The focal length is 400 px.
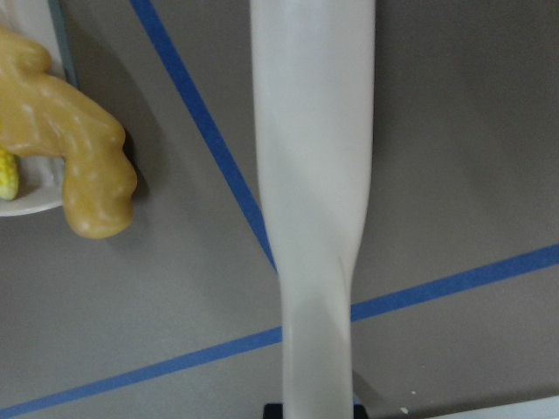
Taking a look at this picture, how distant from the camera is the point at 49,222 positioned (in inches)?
10.23

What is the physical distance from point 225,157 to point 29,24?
0.409 ft

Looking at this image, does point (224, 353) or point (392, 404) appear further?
point (224, 353)

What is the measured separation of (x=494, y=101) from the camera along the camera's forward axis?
17.3 centimetres

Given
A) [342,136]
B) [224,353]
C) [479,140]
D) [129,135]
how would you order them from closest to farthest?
1. [342,136]
2. [479,140]
3. [129,135]
4. [224,353]

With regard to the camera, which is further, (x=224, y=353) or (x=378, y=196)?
(x=224, y=353)

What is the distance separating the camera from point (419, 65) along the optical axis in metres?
0.17

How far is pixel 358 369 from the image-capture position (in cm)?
23.8

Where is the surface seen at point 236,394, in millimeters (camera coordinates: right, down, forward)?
(-30, 124, 270)

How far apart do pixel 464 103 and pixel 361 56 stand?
6.9cm

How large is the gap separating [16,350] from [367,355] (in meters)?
0.27

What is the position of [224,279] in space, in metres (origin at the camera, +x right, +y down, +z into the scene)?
(-0.033, 0.043, 0.240)

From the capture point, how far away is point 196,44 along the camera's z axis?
19.7cm

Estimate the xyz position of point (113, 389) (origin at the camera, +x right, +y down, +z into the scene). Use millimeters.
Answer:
(-125, 136, 301)

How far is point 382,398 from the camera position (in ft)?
0.79

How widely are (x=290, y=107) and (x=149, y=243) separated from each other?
0.494 feet

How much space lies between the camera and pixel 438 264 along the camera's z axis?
204 millimetres

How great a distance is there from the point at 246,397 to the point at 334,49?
0.23 m

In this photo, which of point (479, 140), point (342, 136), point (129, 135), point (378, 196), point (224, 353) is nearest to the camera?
point (342, 136)

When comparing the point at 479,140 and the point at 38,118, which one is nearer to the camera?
the point at 479,140

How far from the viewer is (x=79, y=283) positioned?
0.27m

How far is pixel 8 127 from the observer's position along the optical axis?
0.665 ft

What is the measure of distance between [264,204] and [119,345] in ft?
0.66
